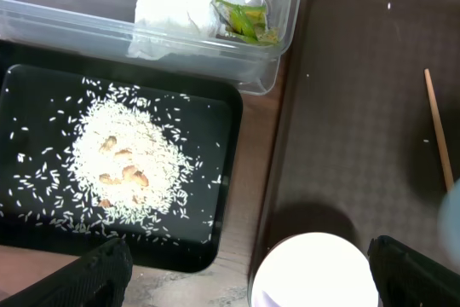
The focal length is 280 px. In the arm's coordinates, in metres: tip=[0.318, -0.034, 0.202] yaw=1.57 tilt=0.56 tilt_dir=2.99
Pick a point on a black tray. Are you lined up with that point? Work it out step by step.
Black tray: at (27, 77)
Where the gripper would land: (229, 203)
Offset right in the image: about -0.224 m
Offset up in the image: about 0.136 m
Image right, in the arm's axes = (cos(yaw), sin(yaw)) = (cos(1.57), sin(1.57)) = (0.001, 1.000)
Image up, in the arm's axes = (-sin(yaw), cos(yaw)) = (-1.000, 0.001)
Move = offset right * image right + offset up * image up = -0.224 * (0.001, 1.000) + 0.136 * (-1.000, 0.001) = (-0.136, -0.224) m
New position = tip + move = (0.318, -0.034) + (-0.136, -0.224) = (0.182, -0.258) m
Distance to move = sqrt((-0.136)^2 + (-0.224)^2) = 0.262 m
Lined up (within 0.02 m)? 0.262 >= 0.02, so no
